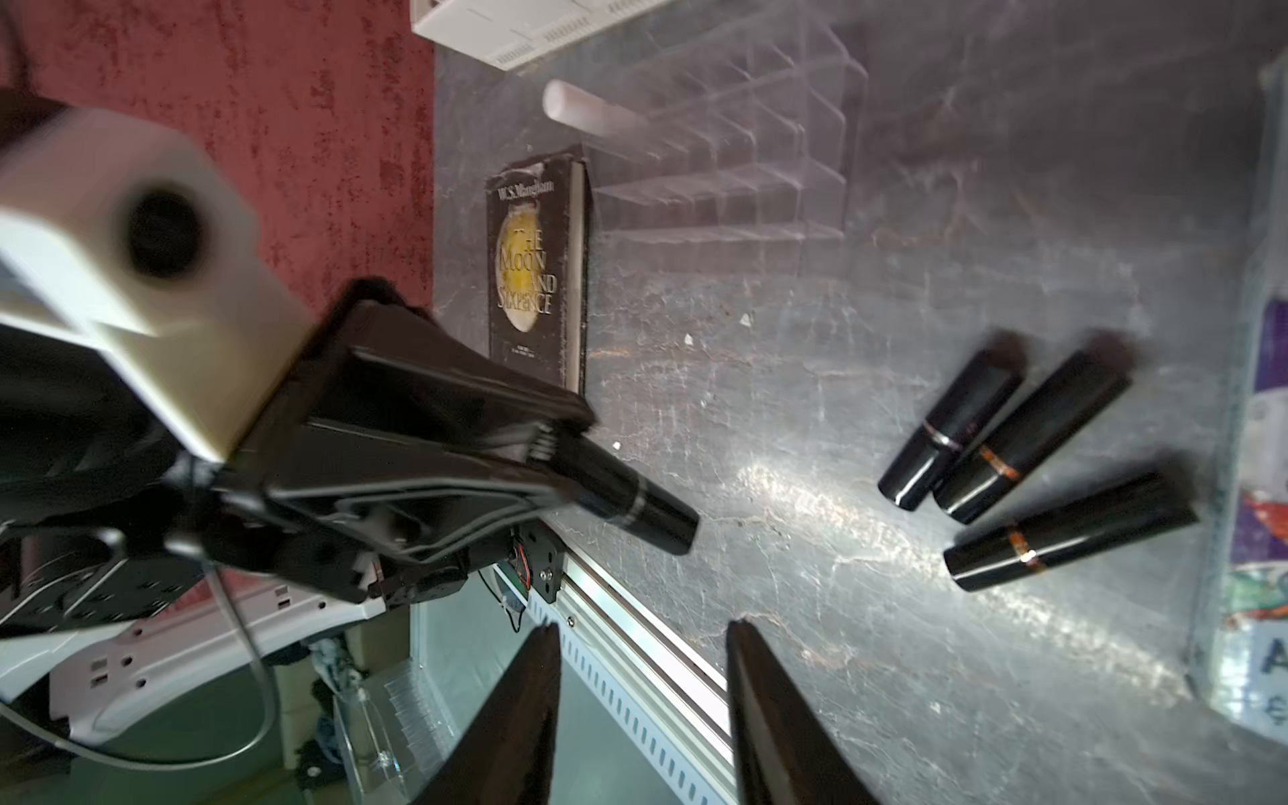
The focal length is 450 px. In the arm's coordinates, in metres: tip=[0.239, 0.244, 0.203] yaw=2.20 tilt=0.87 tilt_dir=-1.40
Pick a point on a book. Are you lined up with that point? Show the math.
Book: pixel (539, 188)
Going straight down, the gripper lands at: (907, 481)
Gap right in the image ≈ -0.298 m
Gap up in the image ≈ 0.182 m
Image right, in the arm's axes = (cos(yaw), sin(yaw)) = (cos(2.20), sin(2.20)) = (-0.589, 0.808)
Image up, in the arm's axes = (-sin(yaw), cos(yaw)) = (-0.808, -0.589)
Move = gap right × image right + gap up × image up = -0.298 × (-0.589, 0.808) + 0.182 × (-0.808, -0.589) = (0.028, -0.348) m
Goal = tip + move = (0.239, 0.244) + (0.028, -0.348) = (0.267, -0.104) m
Length of the move = √(0.028² + (-0.348)²) = 0.349 m
Lined up (within 0.02 m)? 0.349 ≥ 0.02, so no
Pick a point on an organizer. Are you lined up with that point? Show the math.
Organizer: pixel (726, 166)
Going straight down, the gripper lands at: (907, 481)
Gap right in the image ≈ -0.115 m
Gap up in the image ≈ 0.162 m
Image right, in the arm's axes = (cos(yaw), sin(yaw)) = (cos(2.20), sin(2.20)) = (-0.589, 0.808)
Image up, in the arm's axes = (-sin(yaw), cos(yaw)) = (-0.808, -0.589)
Move = gap right × image right + gap up × image up = -0.115 × (-0.589, 0.808) + 0.162 × (-0.808, -0.589) = (-0.063, -0.188) m
Goal = tip + move = (0.239, 0.244) + (-0.063, -0.188) = (0.176, 0.056) m
Length of the move = √((-0.063)² + (-0.188)²) = 0.198 m
Lined up (within 0.02 m)? 0.198 ≥ 0.02, so no
